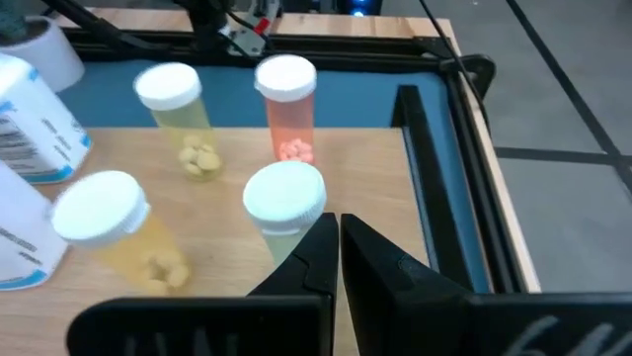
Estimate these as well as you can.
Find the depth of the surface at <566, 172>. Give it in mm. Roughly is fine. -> 1355
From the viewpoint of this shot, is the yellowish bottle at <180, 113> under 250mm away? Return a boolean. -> true
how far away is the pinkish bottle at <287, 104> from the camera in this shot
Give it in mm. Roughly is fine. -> 144
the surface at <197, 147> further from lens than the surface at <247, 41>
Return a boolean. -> false
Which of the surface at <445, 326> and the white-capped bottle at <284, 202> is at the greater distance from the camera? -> white-capped bottle at <284, 202>
